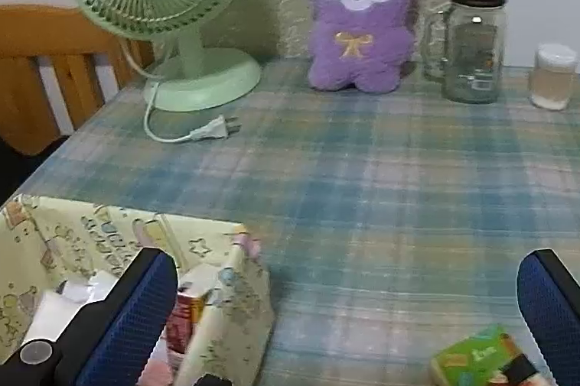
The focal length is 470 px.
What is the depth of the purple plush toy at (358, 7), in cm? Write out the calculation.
True size: about 12.2 cm
Edges: (313, 7), (407, 8)
Size in the image = sqrt((407 - 313)^2 + (8 - 7)^2) = 94 px
Distance from the camera = focal length * true size / size in the image = 470 * 12.2 / 94 = 61.0 cm
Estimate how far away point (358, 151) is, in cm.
50.5
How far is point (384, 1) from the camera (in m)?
0.574
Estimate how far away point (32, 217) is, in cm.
29.8
